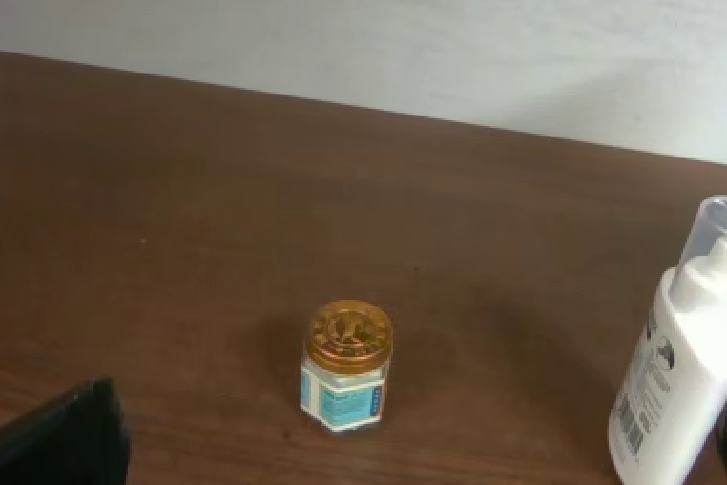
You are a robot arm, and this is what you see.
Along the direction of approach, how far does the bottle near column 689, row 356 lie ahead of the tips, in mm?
About 109 mm, forward only.
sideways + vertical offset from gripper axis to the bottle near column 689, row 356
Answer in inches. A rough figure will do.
Move 4 in right and 3 in down.
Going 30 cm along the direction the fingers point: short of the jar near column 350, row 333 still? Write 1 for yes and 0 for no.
0
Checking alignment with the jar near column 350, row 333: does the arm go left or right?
It's left for the jar near column 350, row 333.
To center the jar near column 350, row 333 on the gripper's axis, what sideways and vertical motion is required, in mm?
Shift 36 mm left and 109 mm down.
